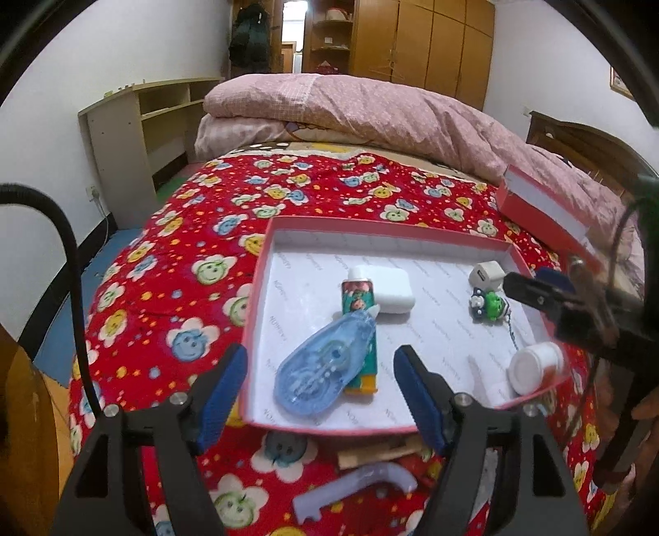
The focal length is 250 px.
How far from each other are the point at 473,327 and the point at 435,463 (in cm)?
12.3

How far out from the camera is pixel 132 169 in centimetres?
87.6

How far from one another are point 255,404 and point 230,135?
68.7cm

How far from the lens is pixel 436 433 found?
0.210 feet

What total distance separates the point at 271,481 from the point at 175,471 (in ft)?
0.348

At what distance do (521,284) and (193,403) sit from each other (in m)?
0.193

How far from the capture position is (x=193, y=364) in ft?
0.515

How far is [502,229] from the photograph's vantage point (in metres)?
0.329

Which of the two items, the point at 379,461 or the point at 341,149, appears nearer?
the point at 379,461

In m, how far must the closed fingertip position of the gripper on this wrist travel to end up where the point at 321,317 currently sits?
0.062

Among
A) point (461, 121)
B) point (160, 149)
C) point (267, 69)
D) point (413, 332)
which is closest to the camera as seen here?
point (413, 332)

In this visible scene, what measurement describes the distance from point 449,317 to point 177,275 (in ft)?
0.811

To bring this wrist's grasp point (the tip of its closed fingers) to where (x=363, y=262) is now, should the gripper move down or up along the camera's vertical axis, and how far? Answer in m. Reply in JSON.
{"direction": "up", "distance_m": 0.053}

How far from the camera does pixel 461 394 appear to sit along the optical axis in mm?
71

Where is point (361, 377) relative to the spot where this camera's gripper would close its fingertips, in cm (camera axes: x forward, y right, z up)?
(2.1, 2.8, -2.6)

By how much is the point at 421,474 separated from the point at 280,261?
20.6cm

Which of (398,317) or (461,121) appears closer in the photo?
(398,317)

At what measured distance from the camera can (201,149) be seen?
611mm

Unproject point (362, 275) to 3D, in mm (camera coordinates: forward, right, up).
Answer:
(196, 34, 5)

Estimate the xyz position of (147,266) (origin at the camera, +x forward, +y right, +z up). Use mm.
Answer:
(212, -172, 15)

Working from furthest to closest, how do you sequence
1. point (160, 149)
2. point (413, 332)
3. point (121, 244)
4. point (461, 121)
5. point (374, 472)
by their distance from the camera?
point (160, 149) > point (121, 244) > point (461, 121) > point (413, 332) > point (374, 472)

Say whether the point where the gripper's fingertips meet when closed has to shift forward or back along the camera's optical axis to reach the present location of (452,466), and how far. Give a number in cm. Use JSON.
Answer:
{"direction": "back", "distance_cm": 8.5}

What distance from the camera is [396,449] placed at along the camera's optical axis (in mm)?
126

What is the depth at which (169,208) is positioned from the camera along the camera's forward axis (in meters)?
0.318

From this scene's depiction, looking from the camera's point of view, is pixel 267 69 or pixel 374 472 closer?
pixel 374 472

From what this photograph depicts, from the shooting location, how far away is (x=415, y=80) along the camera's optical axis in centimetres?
193.5

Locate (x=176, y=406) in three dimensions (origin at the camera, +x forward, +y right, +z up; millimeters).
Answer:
(66, -47, -41)
